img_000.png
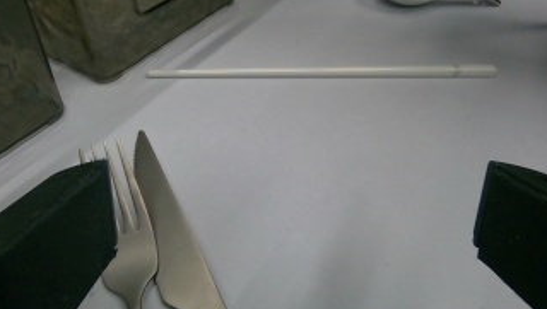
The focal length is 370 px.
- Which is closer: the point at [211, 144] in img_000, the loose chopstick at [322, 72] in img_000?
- The point at [211, 144] in img_000
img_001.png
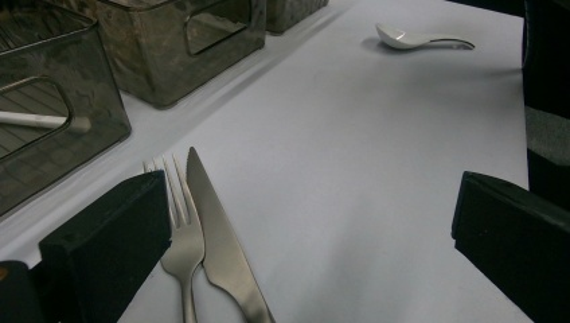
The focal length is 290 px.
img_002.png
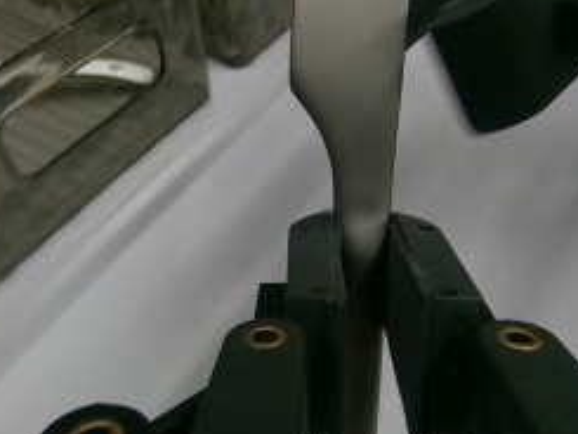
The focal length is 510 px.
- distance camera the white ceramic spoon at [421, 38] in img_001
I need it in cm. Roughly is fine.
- Around 34 centimetres
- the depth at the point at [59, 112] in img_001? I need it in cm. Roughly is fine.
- Around 22 centimetres
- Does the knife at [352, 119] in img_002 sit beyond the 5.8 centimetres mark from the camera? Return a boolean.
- True
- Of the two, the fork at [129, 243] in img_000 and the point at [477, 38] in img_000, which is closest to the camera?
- The fork at [129, 243] in img_000
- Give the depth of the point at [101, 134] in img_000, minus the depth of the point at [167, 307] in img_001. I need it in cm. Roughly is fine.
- 6 centimetres
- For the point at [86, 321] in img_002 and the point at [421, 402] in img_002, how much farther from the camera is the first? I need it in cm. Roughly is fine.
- Around 12 centimetres
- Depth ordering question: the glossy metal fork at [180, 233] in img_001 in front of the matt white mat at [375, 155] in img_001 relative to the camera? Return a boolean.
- True
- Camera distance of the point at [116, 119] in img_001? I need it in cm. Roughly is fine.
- Around 19 centimetres
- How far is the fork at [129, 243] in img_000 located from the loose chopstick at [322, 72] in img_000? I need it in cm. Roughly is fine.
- Around 17 centimetres
